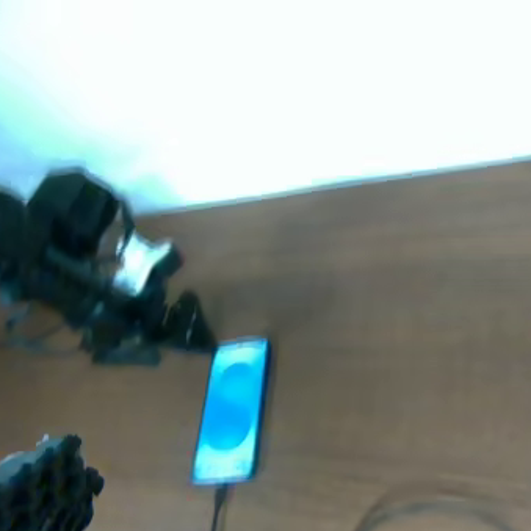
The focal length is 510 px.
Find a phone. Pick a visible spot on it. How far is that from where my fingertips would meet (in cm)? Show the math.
Where the fingertips would meet: at (331, 467), depth ≈ 9.5 cm
Phone: at (237, 376), depth ≈ 58.4 cm
Forward = object depth − fingertip depth = 58.4 − 9.5 = 48.9 cm
Right of the fingertips ≈ -10.9 cm
Down from the fingertips ≈ 7.5 cm
Straight-line distance = √(forward² + right² + down²) = √(48.9² + (-10.9)² + 7.5²) = 50.7 cm
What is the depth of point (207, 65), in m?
0.591
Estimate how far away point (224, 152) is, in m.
0.706
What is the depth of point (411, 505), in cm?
44.7
